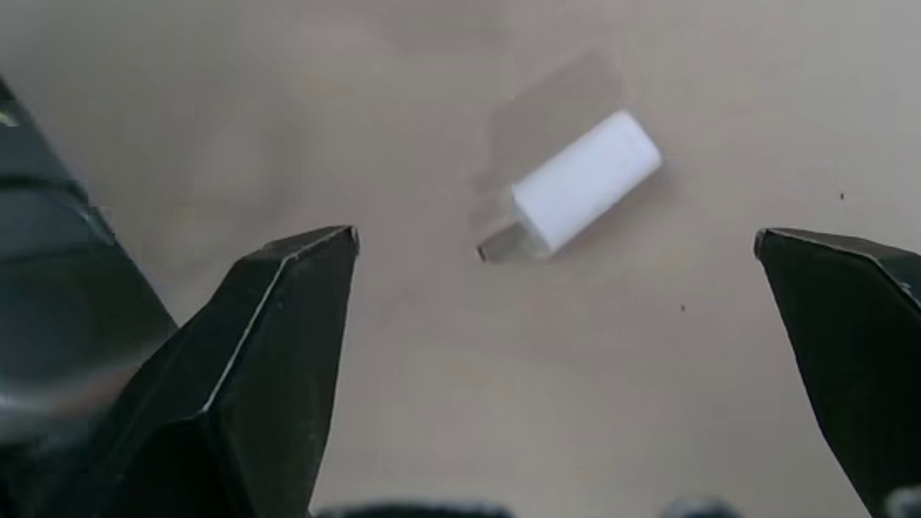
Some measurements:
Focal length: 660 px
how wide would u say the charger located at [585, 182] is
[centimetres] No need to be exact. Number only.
2
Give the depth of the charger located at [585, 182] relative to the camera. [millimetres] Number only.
193
